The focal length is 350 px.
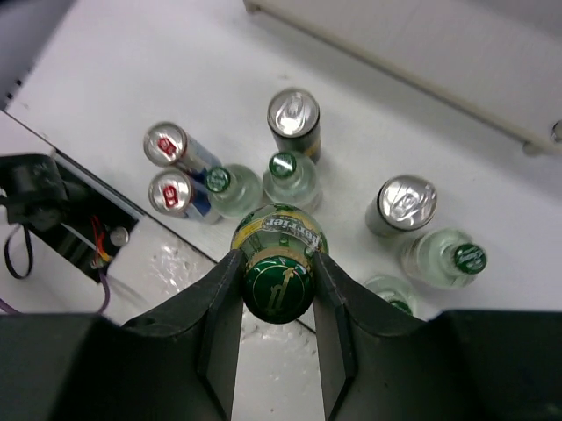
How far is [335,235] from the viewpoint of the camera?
1.583 feet

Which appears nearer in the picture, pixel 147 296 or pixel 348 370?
pixel 348 370

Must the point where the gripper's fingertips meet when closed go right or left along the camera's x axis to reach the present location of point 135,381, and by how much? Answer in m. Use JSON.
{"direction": "left", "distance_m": 0.020}

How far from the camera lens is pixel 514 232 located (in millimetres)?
449

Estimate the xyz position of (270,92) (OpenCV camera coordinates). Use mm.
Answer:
(-12, -177, 525)

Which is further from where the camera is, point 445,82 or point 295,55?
point 295,55

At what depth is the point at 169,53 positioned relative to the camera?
559 mm

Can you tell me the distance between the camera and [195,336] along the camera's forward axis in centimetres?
6.8

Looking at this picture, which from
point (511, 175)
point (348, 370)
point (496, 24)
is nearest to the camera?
point (348, 370)

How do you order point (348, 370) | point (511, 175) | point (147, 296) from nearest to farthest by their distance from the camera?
1. point (348, 370)
2. point (511, 175)
3. point (147, 296)

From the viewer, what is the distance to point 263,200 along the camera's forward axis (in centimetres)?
41.6

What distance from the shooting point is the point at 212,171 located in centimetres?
34.4

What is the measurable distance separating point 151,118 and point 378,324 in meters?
0.553

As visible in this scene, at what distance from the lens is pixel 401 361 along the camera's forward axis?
0.046 meters

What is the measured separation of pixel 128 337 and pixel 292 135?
33.3 cm

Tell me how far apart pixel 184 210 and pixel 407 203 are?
237 millimetres

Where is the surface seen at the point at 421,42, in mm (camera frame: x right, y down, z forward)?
(182, -212, 435)

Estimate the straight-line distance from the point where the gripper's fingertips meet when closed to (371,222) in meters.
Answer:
0.291

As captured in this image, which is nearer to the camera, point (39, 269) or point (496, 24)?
point (496, 24)

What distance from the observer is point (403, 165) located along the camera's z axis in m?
0.481

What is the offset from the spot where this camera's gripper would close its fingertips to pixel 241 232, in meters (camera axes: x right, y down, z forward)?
(-0.017, -0.010, 0.015)

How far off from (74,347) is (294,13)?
0.517 m

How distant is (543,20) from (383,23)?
0.611 feet

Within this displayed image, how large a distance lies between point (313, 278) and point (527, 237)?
0.442m

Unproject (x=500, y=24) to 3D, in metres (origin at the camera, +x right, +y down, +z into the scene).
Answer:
(0.275, -0.227, 0.421)

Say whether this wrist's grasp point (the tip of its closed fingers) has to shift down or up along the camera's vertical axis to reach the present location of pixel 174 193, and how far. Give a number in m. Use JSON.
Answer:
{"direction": "up", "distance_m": 0.038}

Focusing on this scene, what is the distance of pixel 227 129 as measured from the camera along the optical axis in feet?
1.728
